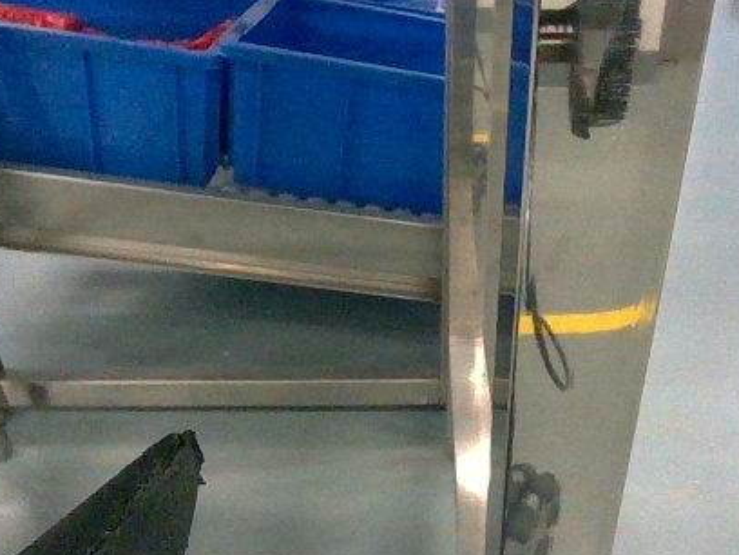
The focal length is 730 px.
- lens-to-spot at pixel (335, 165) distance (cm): 88.2
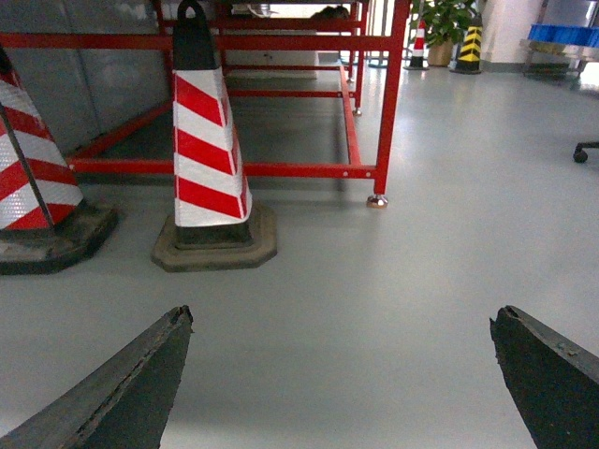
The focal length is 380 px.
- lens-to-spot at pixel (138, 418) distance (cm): 7.8
